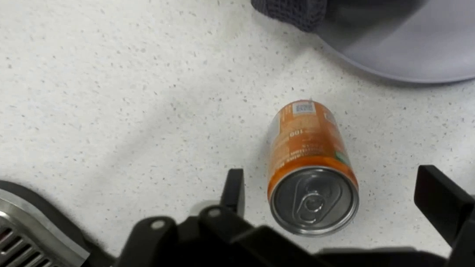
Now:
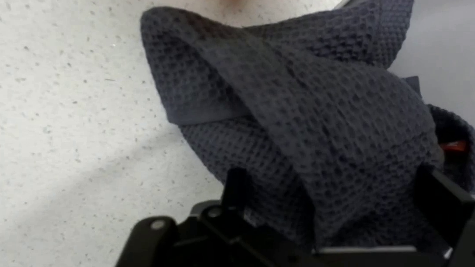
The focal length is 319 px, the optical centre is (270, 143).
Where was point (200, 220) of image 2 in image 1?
on the gripper
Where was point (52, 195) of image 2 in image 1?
[74, 41]
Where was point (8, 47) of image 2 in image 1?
out of view
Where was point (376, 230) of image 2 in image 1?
out of view
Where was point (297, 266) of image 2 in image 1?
on the gripper
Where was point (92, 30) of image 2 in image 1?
out of view
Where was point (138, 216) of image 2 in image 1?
[158, 41]
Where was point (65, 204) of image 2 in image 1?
[89, 48]
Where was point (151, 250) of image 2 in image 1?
on the gripper
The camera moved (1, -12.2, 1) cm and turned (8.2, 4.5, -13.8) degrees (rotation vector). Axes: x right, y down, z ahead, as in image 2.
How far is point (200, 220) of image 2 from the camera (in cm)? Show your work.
In image 1: it moves with the camera, so can't triangulate
Estimated depth: about 10.9 cm
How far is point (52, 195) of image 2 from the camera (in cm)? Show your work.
In image 1: (74, 41)
Lens distortion: small
Without the rotation = (74, 41) rotated by (-8.2, -4.5, 13.8) degrees = (73, 39)
Shift in y = 39 - 195 = -156 px
Pixels from centre = 39 - 143 = -104 px
Depth = (focal length * move down - pixels from centre * move ahead) / shift = (319 * (-12.2) - (-104) * 1) / (-156) = (-3891.8 - (-104)) / (-156) = -3787.8 / (-156) = 24.3 cm
